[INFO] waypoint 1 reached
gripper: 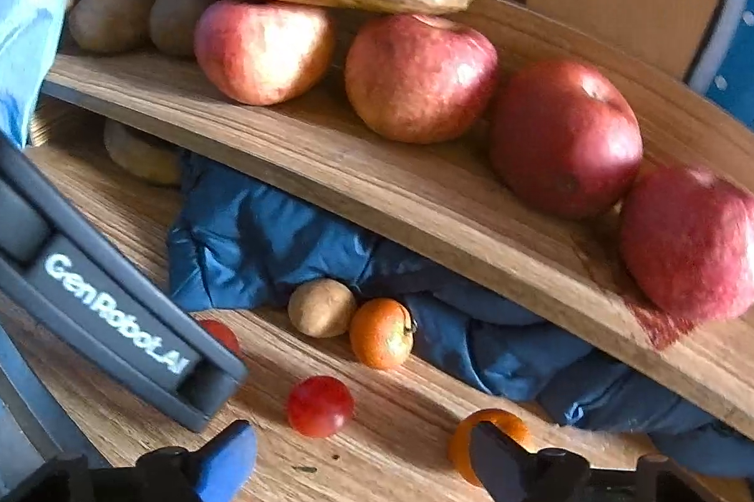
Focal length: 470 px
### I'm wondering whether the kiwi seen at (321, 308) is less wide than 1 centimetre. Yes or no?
no

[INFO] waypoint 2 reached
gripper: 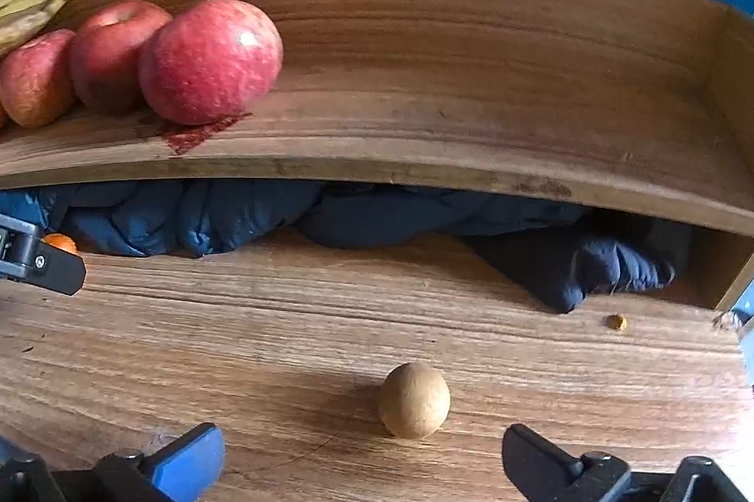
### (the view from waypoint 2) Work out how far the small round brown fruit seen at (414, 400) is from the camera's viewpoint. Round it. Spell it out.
sixteen centimetres

